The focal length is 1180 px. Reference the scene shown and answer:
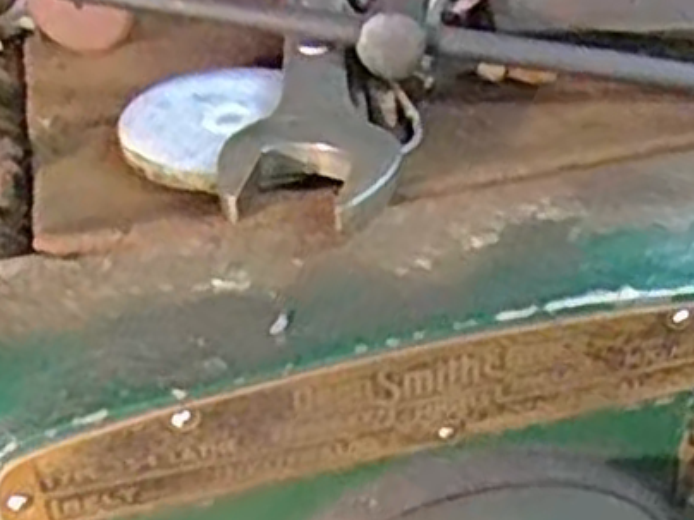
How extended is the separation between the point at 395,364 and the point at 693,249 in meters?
0.103

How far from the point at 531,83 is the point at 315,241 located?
0.414 feet

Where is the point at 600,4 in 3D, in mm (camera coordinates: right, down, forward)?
(101, -102, 464)

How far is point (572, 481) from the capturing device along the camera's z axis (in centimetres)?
37.8

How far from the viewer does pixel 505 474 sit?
369 mm

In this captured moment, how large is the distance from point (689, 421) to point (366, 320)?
12.2 centimetres

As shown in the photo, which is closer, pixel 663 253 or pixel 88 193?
pixel 663 253

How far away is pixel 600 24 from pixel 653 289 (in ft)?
0.496

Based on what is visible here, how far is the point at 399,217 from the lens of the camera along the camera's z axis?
37.8cm

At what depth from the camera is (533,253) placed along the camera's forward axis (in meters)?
0.363

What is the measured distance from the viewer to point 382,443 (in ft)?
1.176

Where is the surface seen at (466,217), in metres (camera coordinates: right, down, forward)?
(0.038, -0.014, 0.376)

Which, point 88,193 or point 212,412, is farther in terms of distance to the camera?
point 88,193

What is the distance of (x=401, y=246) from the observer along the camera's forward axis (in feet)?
1.205

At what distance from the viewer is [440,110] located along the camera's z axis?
0.444 m

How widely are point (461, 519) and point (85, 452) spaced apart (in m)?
0.111

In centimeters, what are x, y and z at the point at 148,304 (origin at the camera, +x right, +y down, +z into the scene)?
(-5.7, 1.3, 35.3)

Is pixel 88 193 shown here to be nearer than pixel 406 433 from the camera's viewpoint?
No

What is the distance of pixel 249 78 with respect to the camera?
44.3cm

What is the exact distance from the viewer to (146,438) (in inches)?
13.29

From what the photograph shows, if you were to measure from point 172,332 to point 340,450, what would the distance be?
61 millimetres
